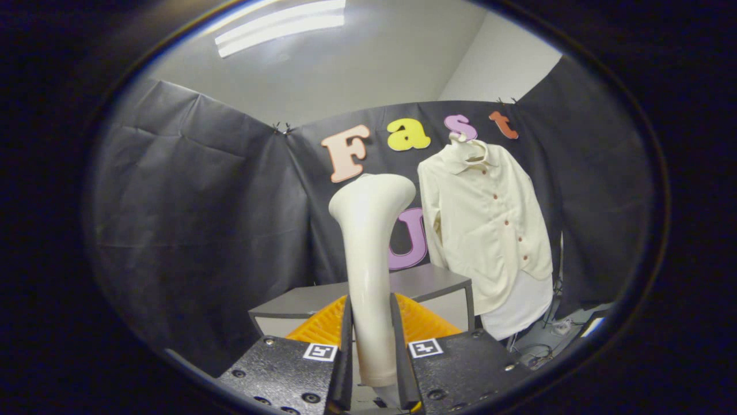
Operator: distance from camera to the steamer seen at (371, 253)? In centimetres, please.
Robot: 14.7
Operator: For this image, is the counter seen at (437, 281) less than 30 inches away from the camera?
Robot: Yes
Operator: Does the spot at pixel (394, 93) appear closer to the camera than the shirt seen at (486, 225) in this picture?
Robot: No
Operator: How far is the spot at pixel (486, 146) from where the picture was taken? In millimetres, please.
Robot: 555
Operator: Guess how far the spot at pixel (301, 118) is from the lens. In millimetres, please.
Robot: 1995
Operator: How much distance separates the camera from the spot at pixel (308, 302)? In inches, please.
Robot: 16.1
